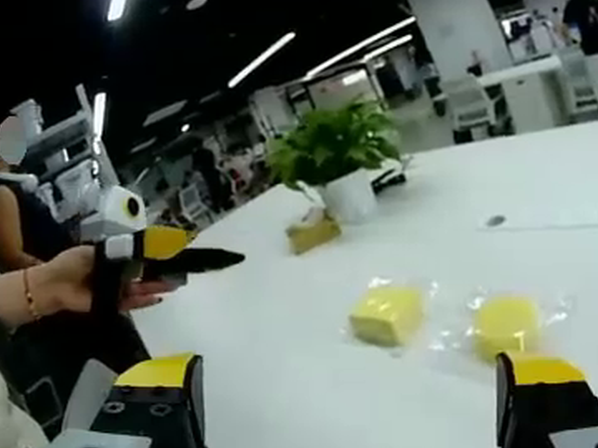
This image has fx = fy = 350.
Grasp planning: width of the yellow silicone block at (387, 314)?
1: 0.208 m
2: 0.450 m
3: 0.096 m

3

